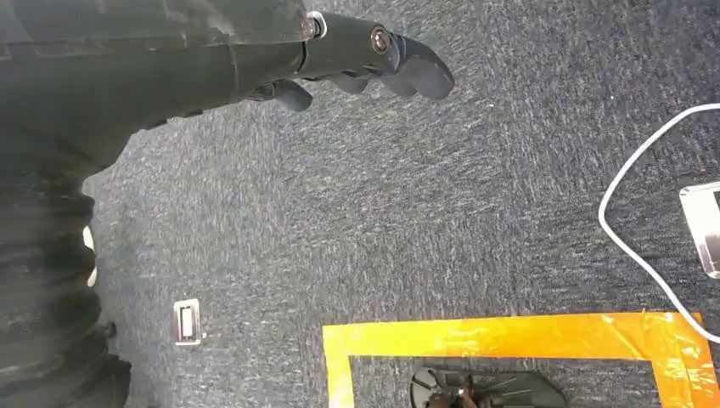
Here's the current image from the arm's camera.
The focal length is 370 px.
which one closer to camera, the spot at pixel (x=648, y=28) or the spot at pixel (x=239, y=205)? The spot at pixel (x=648, y=28).
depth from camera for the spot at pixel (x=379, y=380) ~80.3 cm.
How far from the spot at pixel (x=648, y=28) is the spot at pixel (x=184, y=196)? ~140.0 cm.
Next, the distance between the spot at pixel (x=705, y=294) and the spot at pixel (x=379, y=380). ~58.9 cm.
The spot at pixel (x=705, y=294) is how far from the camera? ~51.8 cm.
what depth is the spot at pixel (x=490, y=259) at ~68.8 cm.
